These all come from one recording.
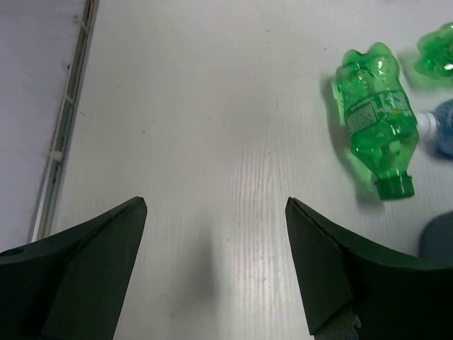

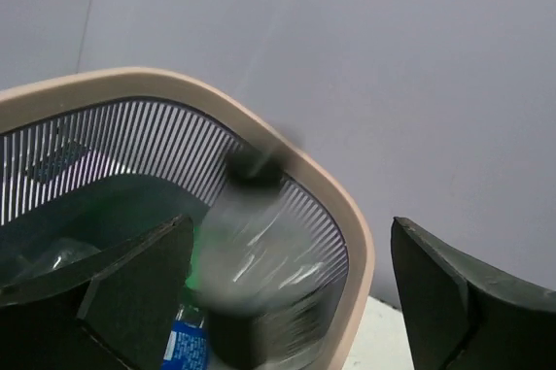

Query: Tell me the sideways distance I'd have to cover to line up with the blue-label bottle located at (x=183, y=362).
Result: Close to 4 in to the left.
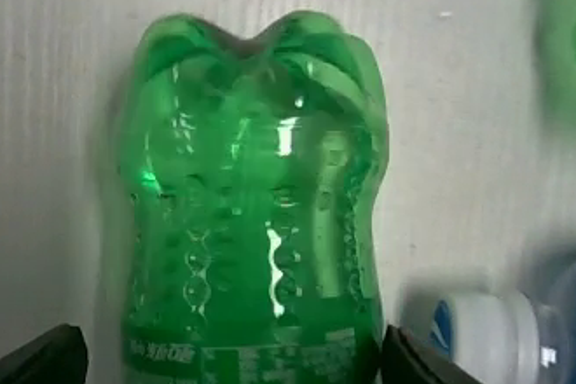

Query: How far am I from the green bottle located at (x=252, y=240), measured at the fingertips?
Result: Around 1 in, I'd say.
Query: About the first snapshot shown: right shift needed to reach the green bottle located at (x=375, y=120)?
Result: yes
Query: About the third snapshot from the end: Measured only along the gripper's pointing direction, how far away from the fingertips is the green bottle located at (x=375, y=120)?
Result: Approximately 5 in.
